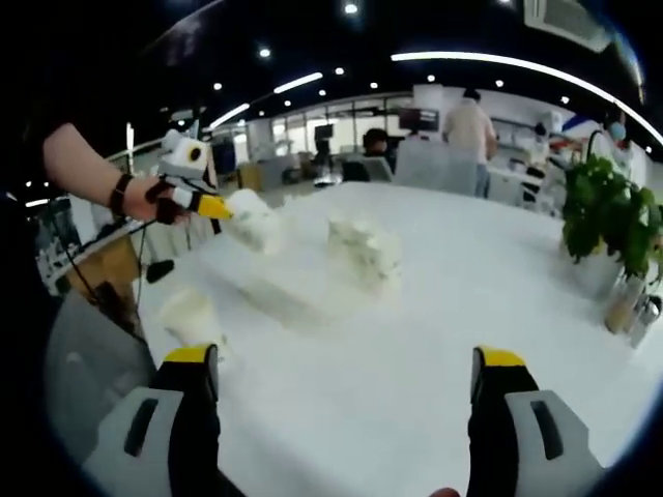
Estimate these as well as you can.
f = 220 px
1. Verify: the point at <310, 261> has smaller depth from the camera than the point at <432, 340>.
no
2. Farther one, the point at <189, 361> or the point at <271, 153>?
It's the point at <271, 153>.
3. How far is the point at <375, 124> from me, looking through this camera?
4.86 m from the camera.
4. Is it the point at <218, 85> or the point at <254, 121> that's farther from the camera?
The point at <254, 121> is farther.
